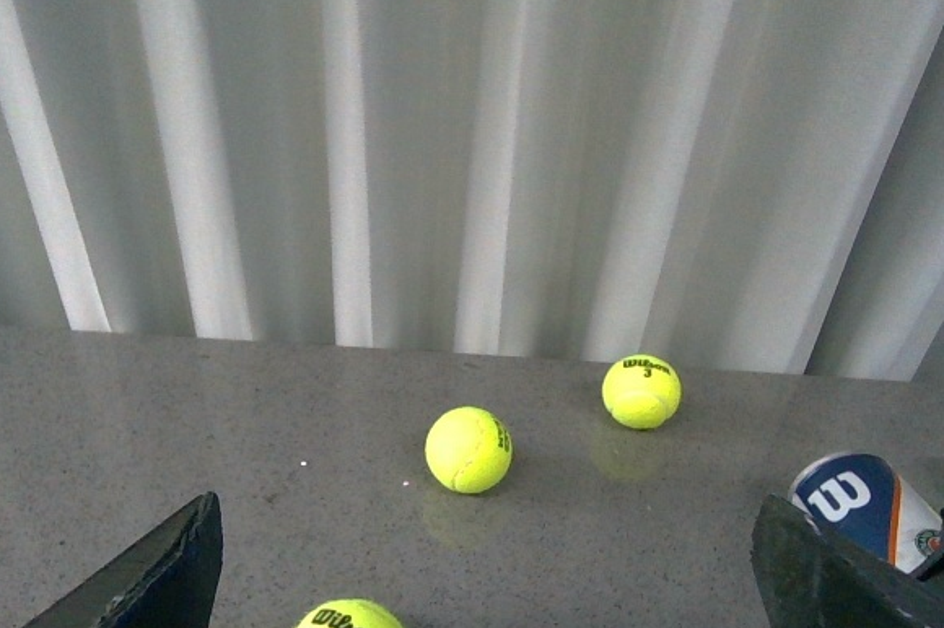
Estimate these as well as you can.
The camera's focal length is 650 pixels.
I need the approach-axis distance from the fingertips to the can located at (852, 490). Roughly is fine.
It's 0.20 meters.
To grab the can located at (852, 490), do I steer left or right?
The answer is right.
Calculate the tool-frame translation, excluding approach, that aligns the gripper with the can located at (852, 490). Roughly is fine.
Shift 0.23 meters right and 0.16 meters down.
